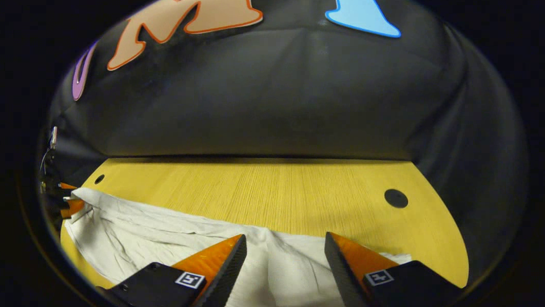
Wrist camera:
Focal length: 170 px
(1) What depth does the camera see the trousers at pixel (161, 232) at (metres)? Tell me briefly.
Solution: Around 0.176 m.
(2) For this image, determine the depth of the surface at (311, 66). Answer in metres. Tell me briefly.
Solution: Roughly 0.226 m.
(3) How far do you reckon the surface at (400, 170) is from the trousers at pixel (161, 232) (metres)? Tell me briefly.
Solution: Looks like 0.487 m.
